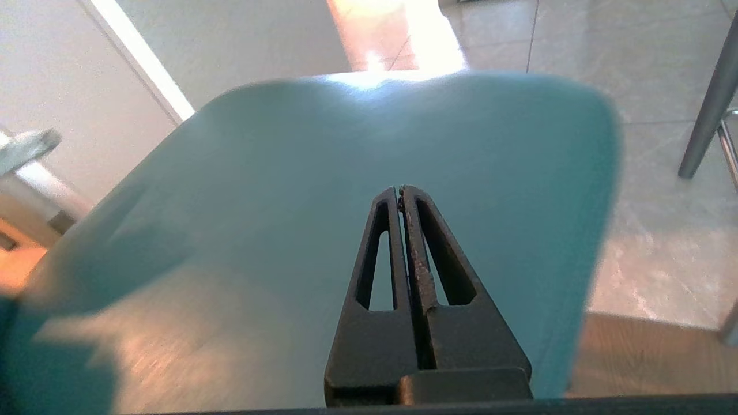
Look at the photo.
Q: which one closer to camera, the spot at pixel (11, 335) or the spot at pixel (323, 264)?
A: The spot at pixel (323, 264)
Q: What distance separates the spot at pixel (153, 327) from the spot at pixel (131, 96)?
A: 1769 millimetres
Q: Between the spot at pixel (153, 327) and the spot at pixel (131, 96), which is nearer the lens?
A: The spot at pixel (153, 327)
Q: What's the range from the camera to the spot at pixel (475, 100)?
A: 251 millimetres
